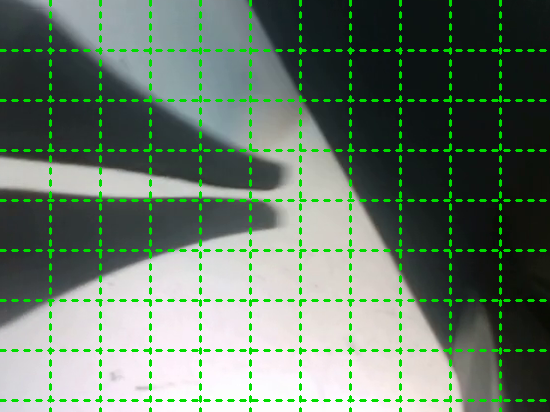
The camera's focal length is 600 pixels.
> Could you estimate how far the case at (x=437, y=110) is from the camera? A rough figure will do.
The image puts the case at (x=437, y=110) at a depth of 15 cm.
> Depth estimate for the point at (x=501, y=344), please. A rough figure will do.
Relative to the camera, the point at (x=501, y=344) sits at a depth of 9 cm.
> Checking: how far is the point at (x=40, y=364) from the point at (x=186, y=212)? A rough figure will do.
Straight-line distance, the point at (x=40, y=364) to the point at (x=186, y=212): 13 cm.
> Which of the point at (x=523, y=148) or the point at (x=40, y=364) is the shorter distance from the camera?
Checking the point at (x=523, y=148) against the point at (x=40, y=364), the one with less depth is the point at (x=523, y=148).
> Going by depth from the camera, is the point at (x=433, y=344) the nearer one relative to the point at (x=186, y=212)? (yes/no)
no
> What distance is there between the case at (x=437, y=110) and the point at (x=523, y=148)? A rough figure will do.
In the real scene, the case at (x=437, y=110) and the point at (x=523, y=148) are separated by 2 cm, point to point.
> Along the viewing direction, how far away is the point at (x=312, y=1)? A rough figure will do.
In this image, the depth of the point at (x=312, y=1) is roughly 15 cm.
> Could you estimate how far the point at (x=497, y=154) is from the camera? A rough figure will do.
In this image, the depth of the point at (x=497, y=154) is roughly 15 cm.
